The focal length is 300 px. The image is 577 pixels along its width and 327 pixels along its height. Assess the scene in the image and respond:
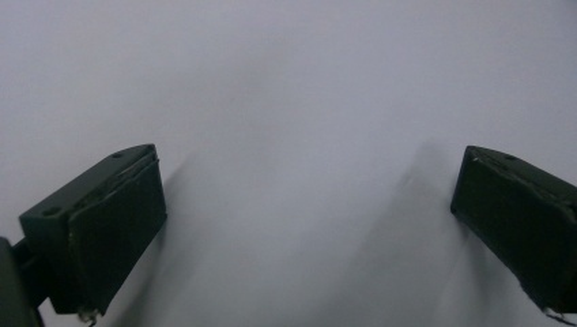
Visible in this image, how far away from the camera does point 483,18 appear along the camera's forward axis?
0.142 m

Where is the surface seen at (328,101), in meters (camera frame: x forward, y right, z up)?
(0.125, 0.017, 0.026)

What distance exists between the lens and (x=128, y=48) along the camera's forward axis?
0.133 metres

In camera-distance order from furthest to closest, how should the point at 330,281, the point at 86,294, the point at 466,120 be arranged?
the point at 466,120
the point at 330,281
the point at 86,294

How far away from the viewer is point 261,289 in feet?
0.320

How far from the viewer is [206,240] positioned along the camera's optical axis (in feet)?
0.336

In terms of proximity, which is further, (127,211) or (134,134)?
(134,134)

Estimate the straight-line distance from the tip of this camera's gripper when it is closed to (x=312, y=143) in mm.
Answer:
12

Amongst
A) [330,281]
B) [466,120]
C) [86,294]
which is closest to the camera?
[86,294]

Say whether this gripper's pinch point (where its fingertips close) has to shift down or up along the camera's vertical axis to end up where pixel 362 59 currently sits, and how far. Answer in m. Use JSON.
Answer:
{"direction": "up", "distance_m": 0.049}

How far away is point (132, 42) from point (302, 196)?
0.345ft

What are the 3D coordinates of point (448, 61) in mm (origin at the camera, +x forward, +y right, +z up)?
(133, 72, 46)

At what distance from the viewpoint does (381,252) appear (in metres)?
0.103

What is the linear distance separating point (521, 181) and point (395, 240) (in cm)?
4.6

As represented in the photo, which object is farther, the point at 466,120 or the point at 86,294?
the point at 466,120

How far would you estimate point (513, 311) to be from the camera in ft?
0.319

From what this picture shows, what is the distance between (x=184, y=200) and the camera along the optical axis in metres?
0.105

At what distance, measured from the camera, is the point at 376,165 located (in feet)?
0.377

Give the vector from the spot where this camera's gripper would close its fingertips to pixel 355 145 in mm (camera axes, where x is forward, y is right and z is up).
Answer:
(6, 17, 9)

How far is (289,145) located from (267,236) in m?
0.036

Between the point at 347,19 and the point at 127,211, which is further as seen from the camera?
the point at 347,19

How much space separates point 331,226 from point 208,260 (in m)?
0.044

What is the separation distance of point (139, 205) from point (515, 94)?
152mm

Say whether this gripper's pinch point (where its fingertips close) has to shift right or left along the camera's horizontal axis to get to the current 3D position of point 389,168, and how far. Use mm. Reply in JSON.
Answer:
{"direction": "right", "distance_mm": 29}

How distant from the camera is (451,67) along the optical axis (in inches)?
5.20

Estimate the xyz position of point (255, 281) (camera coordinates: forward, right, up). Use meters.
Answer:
(0.098, -0.011, -0.039)

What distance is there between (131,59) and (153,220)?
84 millimetres
